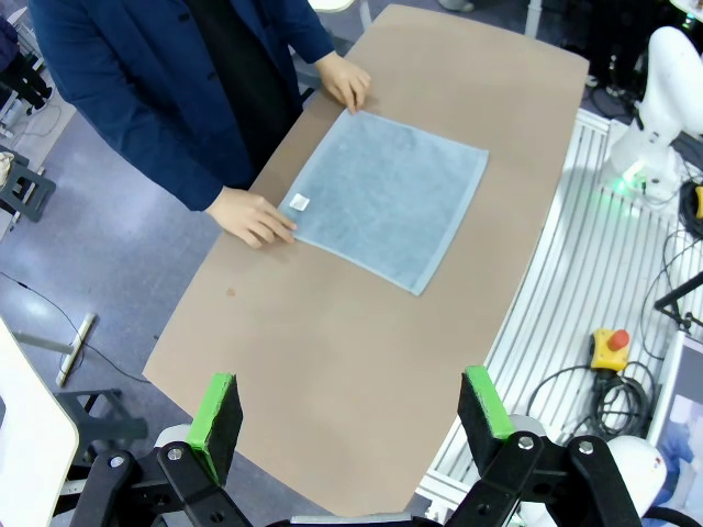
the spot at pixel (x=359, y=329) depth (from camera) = 72 centimetres.
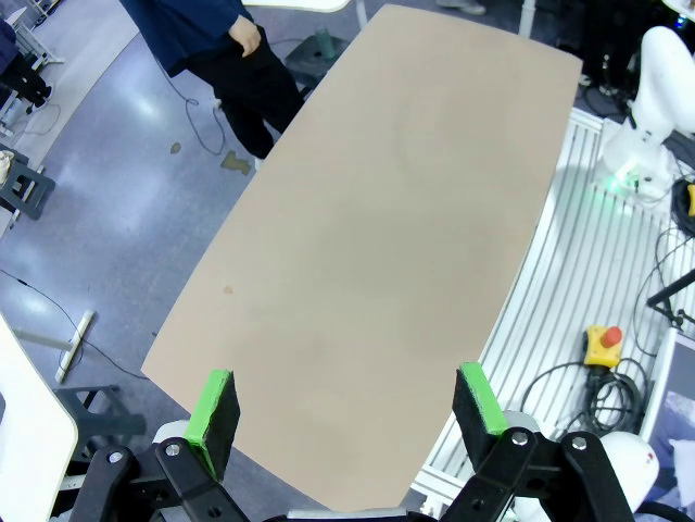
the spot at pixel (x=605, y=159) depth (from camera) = 84 centimetres.
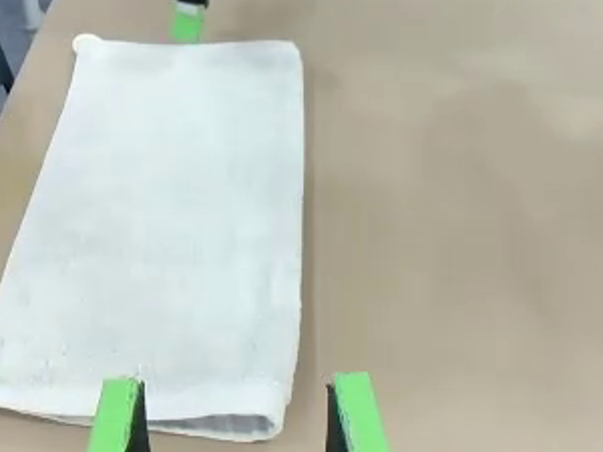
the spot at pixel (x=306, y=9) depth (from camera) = 67 centimetres.
